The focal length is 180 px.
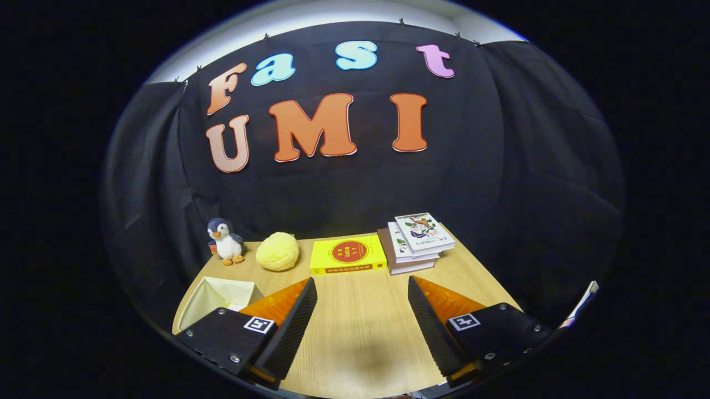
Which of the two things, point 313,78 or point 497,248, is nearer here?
point 313,78

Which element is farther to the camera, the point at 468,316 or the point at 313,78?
the point at 313,78

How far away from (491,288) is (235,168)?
1192 mm

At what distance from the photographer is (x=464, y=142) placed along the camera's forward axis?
0.708 metres

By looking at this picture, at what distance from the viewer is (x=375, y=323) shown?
368 mm

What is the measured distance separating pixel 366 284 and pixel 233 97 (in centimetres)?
112.0

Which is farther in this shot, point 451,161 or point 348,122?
point 451,161

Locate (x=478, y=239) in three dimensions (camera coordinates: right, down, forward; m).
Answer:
(0.721, 0.231, 0.931)

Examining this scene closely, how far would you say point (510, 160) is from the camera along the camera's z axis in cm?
68.4

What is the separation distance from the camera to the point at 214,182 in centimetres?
76.2

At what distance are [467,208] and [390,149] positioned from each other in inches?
21.17

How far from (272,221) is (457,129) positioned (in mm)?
1050

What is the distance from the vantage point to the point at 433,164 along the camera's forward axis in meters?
0.757

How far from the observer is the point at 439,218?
2.833 ft

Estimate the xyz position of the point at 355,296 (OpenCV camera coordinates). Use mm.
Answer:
(-15, 301, 470)

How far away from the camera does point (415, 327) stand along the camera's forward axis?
0.335 metres

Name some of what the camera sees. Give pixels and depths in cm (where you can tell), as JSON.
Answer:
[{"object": "pale open-topped container", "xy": [213, 295]}, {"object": "yellow book", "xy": [348, 254], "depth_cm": 61.6}, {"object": "toy penguin", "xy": [225, 241], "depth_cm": 59.0}, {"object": "table", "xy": [360, 327], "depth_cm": 36.1}]

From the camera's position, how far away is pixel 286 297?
0.104 meters
